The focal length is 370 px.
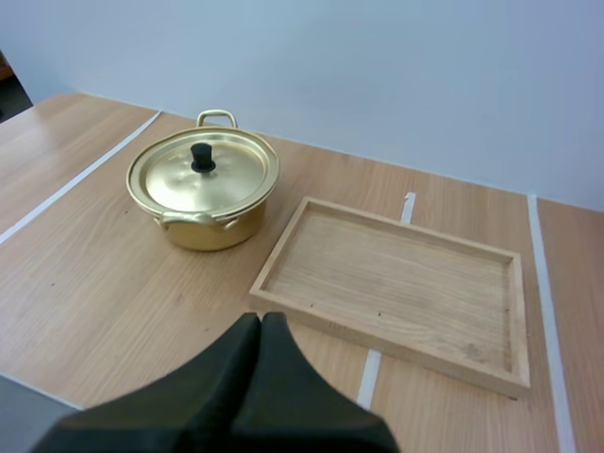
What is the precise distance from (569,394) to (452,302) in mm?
125

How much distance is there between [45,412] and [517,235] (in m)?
0.541

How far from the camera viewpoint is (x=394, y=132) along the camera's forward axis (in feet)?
1.730

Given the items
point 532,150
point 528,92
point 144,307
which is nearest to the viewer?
point 144,307

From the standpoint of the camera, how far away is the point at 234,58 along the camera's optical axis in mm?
533

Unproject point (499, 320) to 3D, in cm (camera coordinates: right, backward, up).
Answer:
(20.0, -37.4, -9.4)

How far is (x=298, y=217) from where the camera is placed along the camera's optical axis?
448mm

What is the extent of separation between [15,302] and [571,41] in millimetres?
644

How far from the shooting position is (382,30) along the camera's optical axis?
0.442 meters

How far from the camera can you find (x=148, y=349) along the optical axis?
0.344 m

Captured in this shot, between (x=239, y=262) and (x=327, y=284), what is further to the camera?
(x=239, y=262)

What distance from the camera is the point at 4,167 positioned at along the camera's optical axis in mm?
530

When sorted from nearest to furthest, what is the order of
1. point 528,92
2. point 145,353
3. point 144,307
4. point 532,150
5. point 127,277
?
point 145,353
point 144,307
point 127,277
point 528,92
point 532,150

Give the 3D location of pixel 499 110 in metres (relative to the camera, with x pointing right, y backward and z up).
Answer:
(0.246, -0.460, 0.150)

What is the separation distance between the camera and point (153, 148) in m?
0.450

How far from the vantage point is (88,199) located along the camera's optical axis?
49.0cm

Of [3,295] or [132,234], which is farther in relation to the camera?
[132,234]

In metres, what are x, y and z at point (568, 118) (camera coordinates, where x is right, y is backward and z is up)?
(0.319, -0.439, 0.134)

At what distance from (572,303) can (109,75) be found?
76.0 centimetres

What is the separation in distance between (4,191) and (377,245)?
503 millimetres

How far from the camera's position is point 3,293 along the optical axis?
38.0cm

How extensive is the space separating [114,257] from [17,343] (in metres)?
0.120
